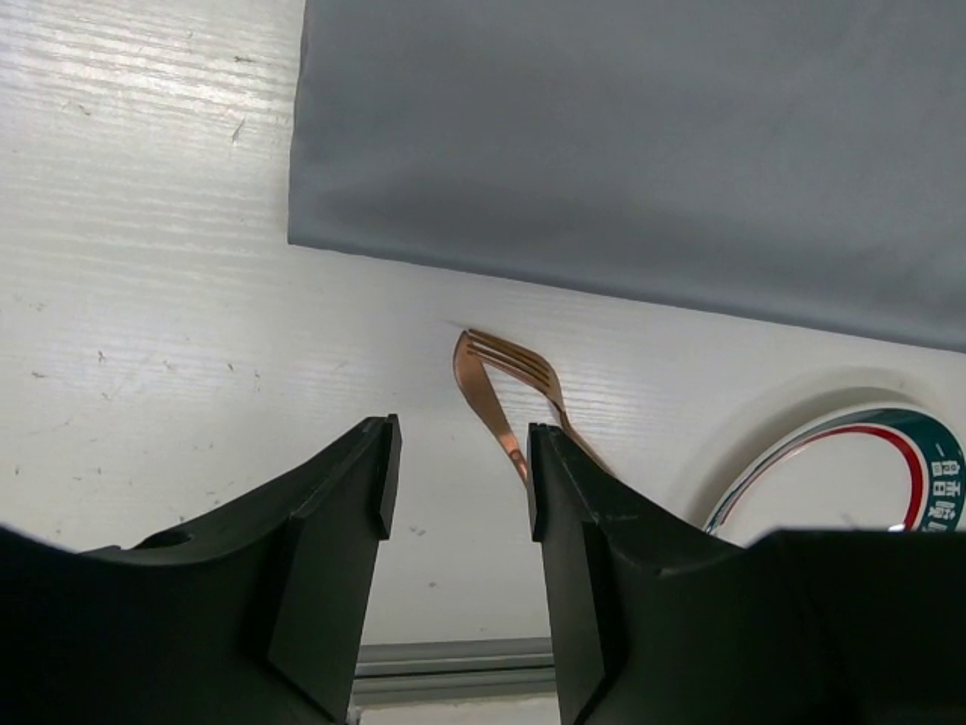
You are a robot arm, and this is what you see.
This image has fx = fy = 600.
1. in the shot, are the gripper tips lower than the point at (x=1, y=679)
no
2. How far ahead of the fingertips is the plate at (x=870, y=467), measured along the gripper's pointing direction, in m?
0.114 m
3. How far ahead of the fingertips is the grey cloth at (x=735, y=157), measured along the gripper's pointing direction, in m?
0.171 m
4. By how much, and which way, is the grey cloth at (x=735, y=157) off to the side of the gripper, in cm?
12.3 cm right
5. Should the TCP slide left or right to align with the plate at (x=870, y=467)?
right
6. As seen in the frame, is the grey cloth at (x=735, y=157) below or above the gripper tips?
above
